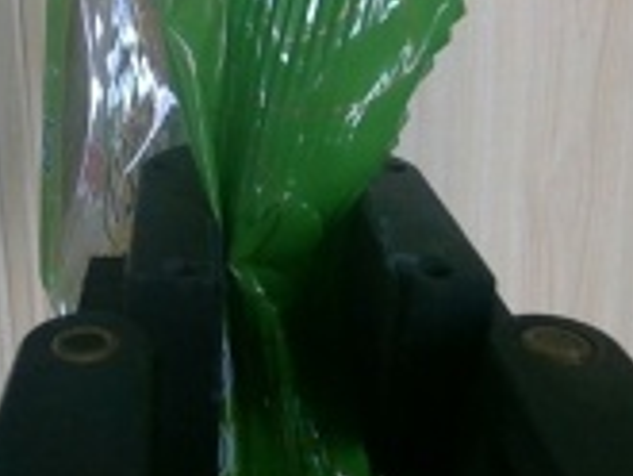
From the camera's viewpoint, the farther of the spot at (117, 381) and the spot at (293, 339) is the spot at (293, 339).
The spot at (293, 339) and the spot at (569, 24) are 23.6 centimetres apart.
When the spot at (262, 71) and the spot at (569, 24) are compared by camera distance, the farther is the spot at (569, 24).
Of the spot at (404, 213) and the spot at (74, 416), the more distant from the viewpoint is the spot at (404, 213).
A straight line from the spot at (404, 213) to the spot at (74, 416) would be 4.0 centimetres long.
